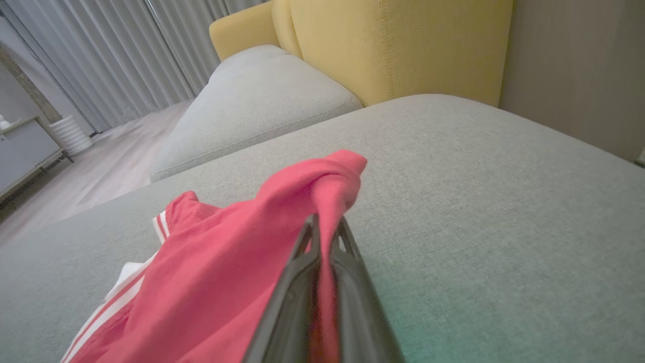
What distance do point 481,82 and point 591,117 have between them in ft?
0.71

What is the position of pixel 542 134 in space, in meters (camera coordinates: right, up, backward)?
(0.234, 0.072, -0.257)

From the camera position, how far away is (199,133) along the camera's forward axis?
24.19 inches

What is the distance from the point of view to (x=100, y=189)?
1.56 m

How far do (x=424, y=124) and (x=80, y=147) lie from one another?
357.9cm

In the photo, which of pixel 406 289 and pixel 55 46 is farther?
pixel 55 46

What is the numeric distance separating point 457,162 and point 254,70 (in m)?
1.08

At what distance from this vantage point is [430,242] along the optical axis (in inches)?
7.15

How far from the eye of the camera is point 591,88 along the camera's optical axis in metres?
0.43

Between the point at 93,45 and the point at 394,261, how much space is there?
4151 mm

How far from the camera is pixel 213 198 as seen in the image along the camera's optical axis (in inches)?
11.46

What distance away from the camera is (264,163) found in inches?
13.22

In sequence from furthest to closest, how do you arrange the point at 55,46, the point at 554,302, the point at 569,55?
the point at 55,46, the point at 569,55, the point at 554,302

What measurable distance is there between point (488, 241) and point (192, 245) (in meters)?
0.20

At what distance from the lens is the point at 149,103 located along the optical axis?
3.19m

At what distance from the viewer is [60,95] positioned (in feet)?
9.18

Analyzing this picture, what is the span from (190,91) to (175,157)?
10.830 feet

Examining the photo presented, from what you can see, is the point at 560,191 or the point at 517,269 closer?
the point at 517,269

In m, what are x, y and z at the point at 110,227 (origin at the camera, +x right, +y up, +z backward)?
(-0.268, -0.032, -0.305)

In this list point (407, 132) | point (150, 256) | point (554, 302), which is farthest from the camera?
point (407, 132)

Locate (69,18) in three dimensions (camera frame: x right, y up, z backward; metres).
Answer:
(-2.803, 2.024, -2.519)

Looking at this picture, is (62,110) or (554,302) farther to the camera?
(62,110)

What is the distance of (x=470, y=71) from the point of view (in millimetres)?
534
